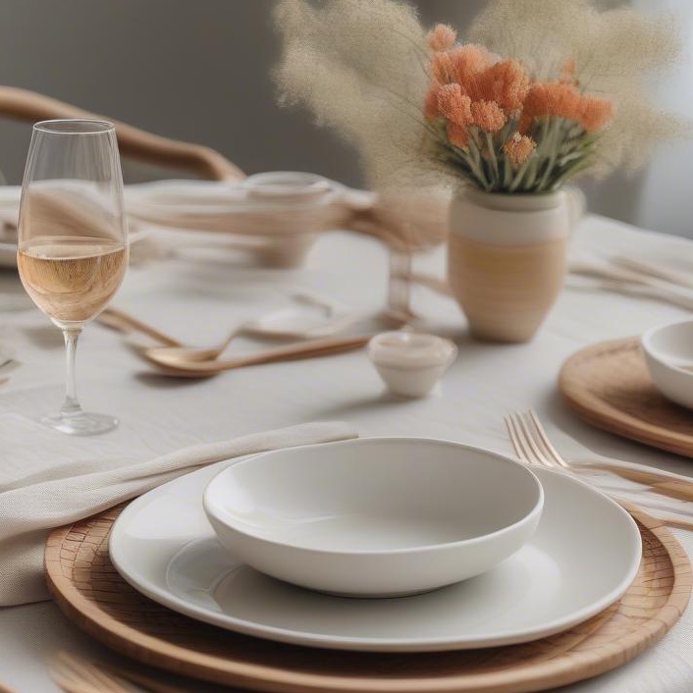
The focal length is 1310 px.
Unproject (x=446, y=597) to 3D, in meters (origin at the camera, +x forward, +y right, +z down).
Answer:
(0.68, 0.05, 0.13)

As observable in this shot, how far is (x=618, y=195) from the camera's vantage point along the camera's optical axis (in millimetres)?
3350

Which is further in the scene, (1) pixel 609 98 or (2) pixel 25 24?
(2) pixel 25 24

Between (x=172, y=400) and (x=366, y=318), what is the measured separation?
289 mm

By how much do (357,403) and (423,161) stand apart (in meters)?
0.27

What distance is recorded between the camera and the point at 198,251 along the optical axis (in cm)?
152

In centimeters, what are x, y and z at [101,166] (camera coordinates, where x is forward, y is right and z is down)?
(91, -17, -13)

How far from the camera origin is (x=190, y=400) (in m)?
1.07

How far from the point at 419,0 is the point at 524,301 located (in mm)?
2969

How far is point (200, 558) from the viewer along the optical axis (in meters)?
0.72

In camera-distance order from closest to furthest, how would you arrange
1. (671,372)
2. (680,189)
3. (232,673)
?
(232,673) → (671,372) → (680,189)

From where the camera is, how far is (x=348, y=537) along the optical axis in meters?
0.76

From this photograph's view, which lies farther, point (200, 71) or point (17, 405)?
point (200, 71)

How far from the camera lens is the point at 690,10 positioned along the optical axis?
3101 millimetres

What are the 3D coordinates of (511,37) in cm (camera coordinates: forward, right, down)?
(116, 15, -28)

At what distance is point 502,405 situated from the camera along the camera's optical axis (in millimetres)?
1075

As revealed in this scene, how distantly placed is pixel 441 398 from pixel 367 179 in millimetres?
288

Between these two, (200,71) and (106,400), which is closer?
(106,400)

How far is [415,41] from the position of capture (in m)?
1.18

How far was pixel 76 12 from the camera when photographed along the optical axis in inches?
131

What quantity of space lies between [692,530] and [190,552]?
319 millimetres

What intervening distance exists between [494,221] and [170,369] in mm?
333

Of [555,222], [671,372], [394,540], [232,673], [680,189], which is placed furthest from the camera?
[680,189]
